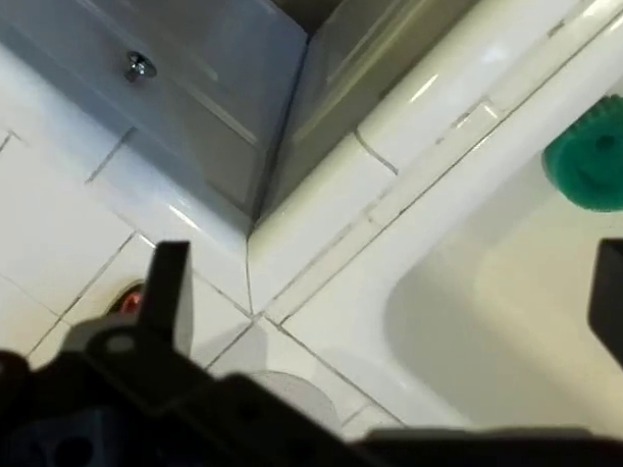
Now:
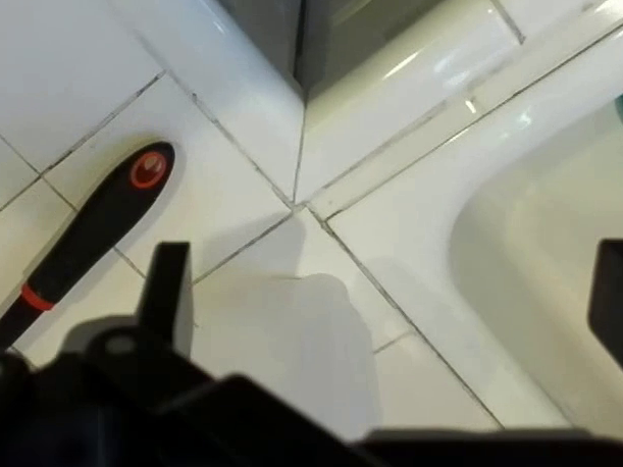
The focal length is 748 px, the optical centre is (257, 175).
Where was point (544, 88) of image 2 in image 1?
[423, 204]
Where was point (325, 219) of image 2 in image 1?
[280, 323]
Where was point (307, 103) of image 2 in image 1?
[249, 236]
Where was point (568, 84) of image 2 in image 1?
[440, 198]
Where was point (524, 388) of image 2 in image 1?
hidden
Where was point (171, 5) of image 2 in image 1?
[131, 184]
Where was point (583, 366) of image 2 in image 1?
[575, 402]
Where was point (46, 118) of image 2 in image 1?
[57, 276]
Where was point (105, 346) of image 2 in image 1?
on the gripper
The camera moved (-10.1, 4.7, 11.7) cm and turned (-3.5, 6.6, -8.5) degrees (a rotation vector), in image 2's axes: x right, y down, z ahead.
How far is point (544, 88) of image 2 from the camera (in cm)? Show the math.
Same point in image 1: (423, 204)
Lens distortion: small
With the camera's turn undone = (423, 204) rotated by (3.5, -6.6, 8.5) degrees = (332, 176)
Disparity in x = 332 - 544 = -212 px
Pixels from centre = 332 - 257 = 75 px
Depth = (focal length × move right - pixels from centre × move ahead) / disparity = (748 × (-10.1) - 75 × 11.7) / (-212) = (-7554.8 - 877.5) / (-212) = -8432.3 / (-212) = 39.8 cm
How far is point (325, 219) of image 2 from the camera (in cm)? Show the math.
Same point in image 1: (280, 323)
Lens distortion: small
With the camera's turn undone = (280, 323) rotated by (3.5, -6.6, 8.5) degrees = (175, 272)
Disparity in x = 175 - 325 = -150 px
Pixels from centre = 175 - 257 = -82 px
Depth = (focal length × move right - pixels from centre × move ahead) / disparity = (748 × (-10.1) - (-82) × 11.7) / (-150) = (-7554.8 - (-959.4)) / (-150) = -6595.4 / (-150) = 44.0 cm
